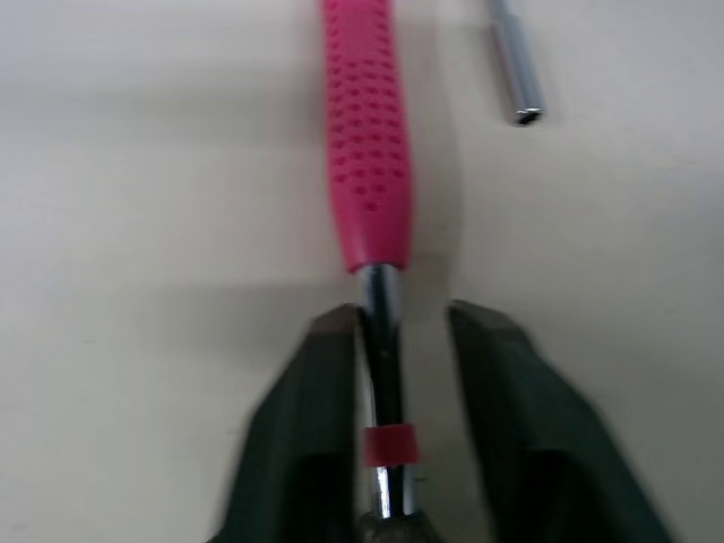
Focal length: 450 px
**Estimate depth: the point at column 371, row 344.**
Estimated at 9.2 centimeters.

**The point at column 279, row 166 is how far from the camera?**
11.4 centimeters or so.

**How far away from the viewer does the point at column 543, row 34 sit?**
13.0 centimeters, roughly.

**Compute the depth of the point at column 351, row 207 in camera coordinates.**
Around 9.7 centimeters.

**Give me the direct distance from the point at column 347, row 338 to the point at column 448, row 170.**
About 5.9 centimeters apart.

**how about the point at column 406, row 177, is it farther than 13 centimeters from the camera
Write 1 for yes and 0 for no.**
0

